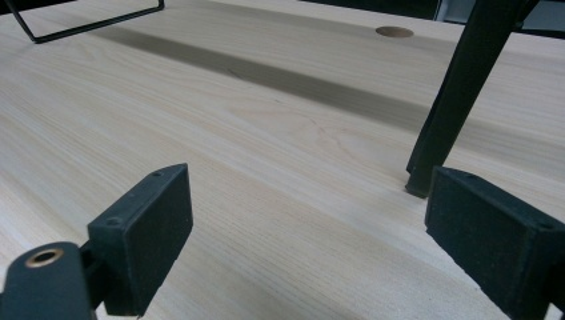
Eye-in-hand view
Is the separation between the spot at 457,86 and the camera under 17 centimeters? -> yes
